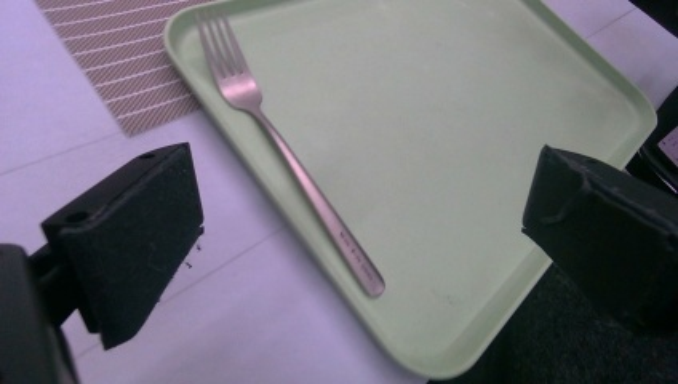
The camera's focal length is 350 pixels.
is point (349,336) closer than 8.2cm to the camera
no
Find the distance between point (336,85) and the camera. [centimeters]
24.4cm
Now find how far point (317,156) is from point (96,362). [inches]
5.7in
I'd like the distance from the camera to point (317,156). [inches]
8.4in
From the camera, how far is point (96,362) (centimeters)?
13.9cm
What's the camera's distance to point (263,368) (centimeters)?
15.5cm
